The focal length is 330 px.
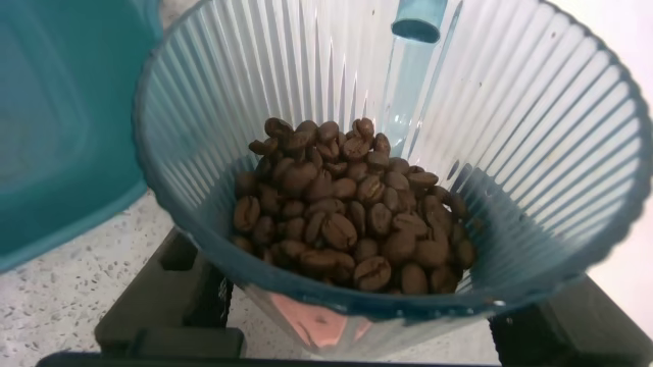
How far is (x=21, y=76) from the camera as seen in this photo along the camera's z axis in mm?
180

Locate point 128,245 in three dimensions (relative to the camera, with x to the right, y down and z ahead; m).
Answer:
(-0.121, 0.036, 0.203)

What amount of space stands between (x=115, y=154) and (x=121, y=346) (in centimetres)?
14.7

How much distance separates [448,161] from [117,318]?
0.410 ft

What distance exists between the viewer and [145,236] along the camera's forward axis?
0.210 m

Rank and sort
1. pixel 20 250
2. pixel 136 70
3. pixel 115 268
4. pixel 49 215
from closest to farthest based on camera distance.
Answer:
1. pixel 20 250
2. pixel 49 215
3. pixel 136 70
4. pixel 115 268

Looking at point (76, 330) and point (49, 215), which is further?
point (76, 330)

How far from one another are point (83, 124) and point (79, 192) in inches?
1.87

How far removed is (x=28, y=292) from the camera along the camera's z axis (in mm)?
171

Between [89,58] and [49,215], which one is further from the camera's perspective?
[89,58]

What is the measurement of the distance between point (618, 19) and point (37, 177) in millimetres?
541

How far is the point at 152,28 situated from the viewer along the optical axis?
156 mm

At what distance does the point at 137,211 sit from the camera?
0.685 ft

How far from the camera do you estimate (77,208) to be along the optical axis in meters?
0.143

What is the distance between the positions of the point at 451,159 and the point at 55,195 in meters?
0.200

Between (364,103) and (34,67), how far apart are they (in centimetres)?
18.5

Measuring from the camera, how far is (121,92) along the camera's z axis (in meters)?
0.180

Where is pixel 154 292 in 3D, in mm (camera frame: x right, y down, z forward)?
(-38, 23, 73)

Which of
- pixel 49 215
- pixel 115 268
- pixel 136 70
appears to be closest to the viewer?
pixel 49 215

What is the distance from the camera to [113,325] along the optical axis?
0.066m

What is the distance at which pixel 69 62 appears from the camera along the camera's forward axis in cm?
18.8

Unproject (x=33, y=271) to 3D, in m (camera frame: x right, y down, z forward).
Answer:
(-0.154, 0.045, 0.173)

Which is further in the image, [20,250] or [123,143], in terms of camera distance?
[123,143]
